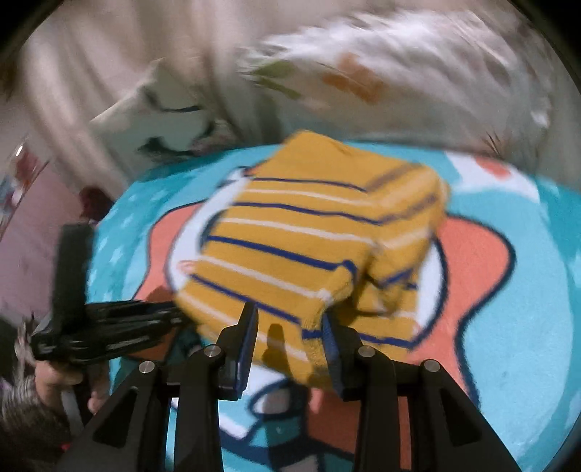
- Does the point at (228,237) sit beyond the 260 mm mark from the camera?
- no
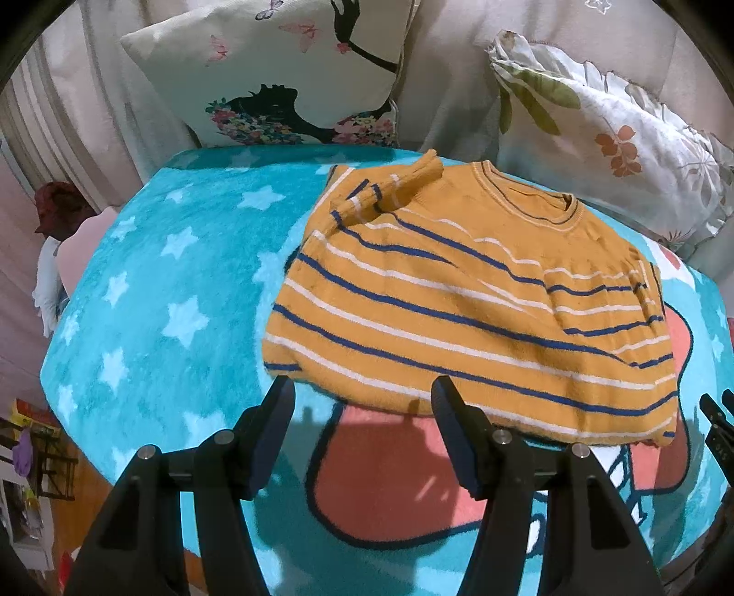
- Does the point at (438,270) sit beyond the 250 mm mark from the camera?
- no
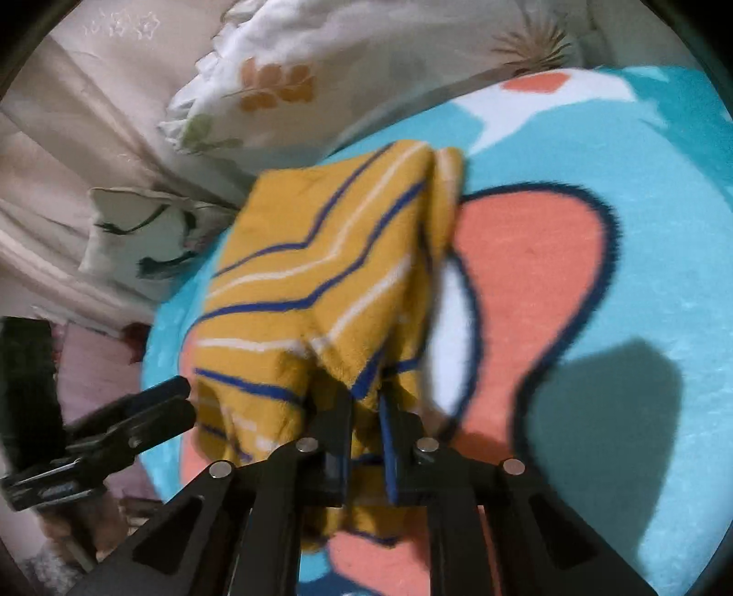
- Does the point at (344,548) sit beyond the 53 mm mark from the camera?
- yes
